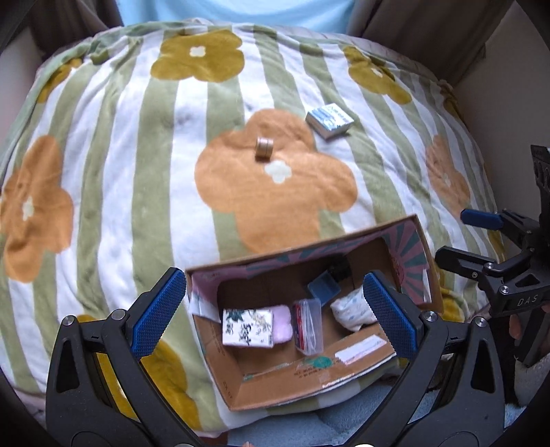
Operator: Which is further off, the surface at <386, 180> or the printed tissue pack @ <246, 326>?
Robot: the surface at <386, 180>
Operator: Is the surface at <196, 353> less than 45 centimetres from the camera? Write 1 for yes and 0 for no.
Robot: 1
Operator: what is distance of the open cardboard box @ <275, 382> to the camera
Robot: approximately 21.2 centimetres
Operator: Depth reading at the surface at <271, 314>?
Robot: approximately 24.9 centimetres
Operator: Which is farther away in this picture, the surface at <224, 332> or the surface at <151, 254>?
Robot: the surface at <151, 254>
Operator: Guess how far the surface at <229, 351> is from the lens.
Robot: approximately 24.7 centimetres
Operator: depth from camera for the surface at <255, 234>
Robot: approximately 33.0 centimetres
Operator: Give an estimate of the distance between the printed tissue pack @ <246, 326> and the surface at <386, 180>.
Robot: approximately 39.7 centimetres
